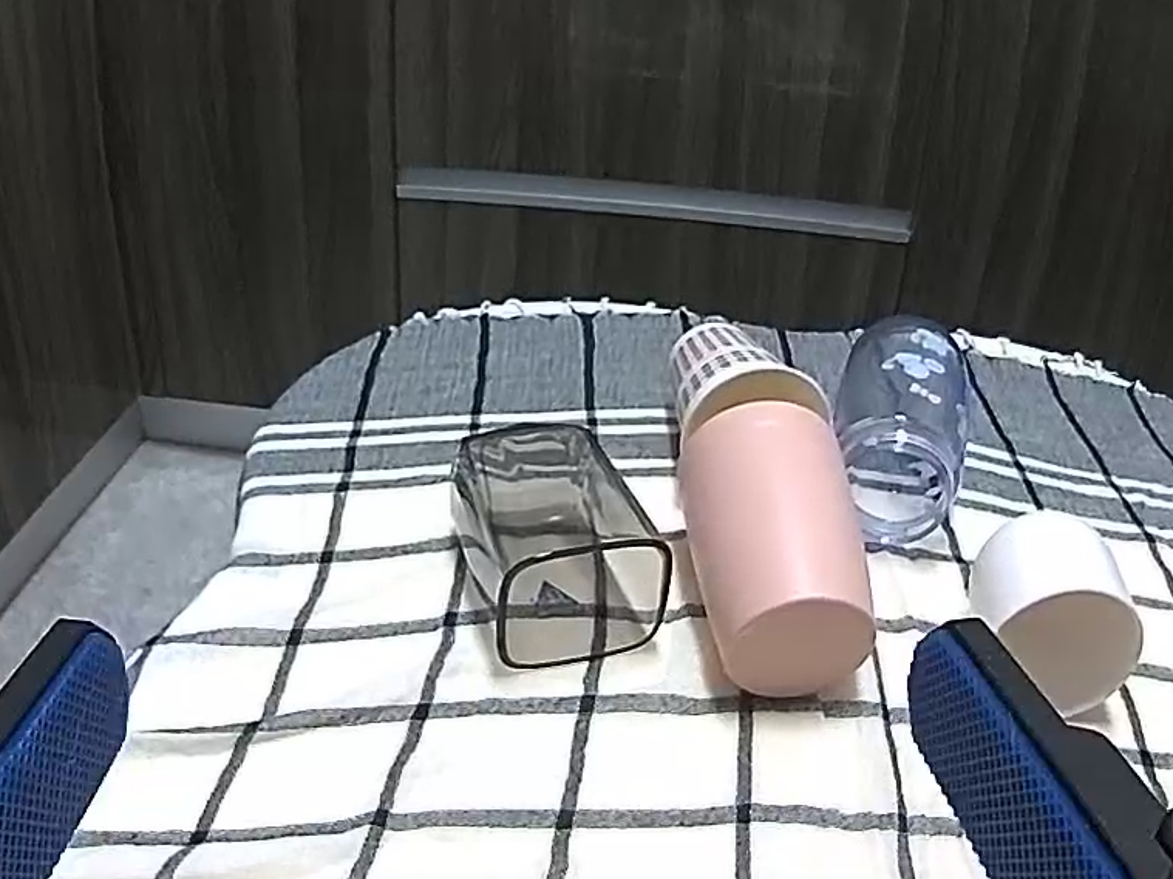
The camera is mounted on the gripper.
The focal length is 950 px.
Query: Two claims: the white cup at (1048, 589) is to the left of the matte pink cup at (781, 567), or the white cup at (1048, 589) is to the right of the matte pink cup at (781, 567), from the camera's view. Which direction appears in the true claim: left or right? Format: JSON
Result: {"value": "right"}
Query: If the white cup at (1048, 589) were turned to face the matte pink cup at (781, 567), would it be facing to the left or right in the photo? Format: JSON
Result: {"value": "left"}
